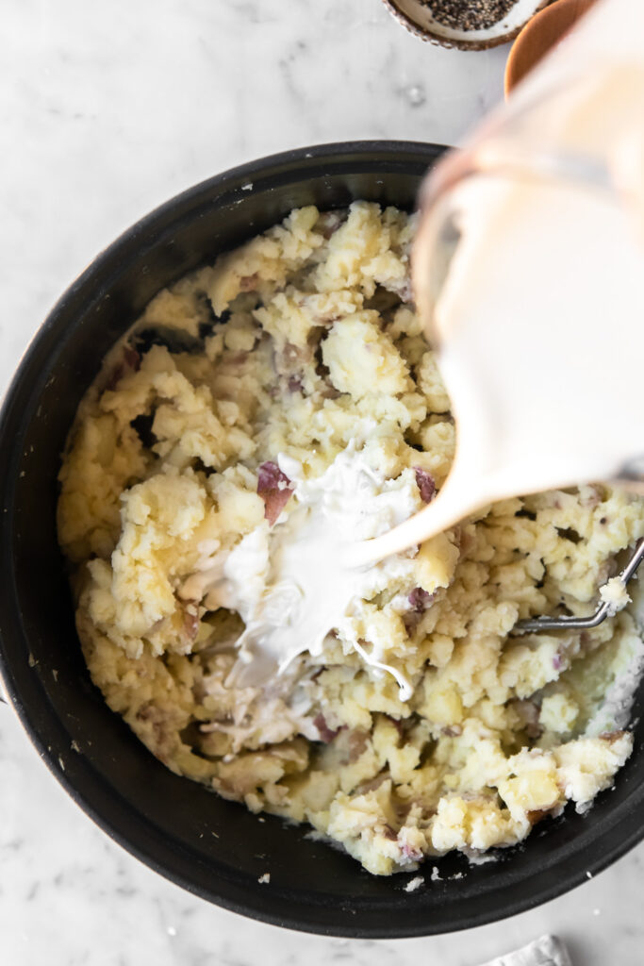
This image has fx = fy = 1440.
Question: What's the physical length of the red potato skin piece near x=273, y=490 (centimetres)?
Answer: 2.3 centimetres

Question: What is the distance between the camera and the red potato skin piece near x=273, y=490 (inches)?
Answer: 20.2 inches

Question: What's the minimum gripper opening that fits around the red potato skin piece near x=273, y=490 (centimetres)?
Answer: 1.3 centimetres

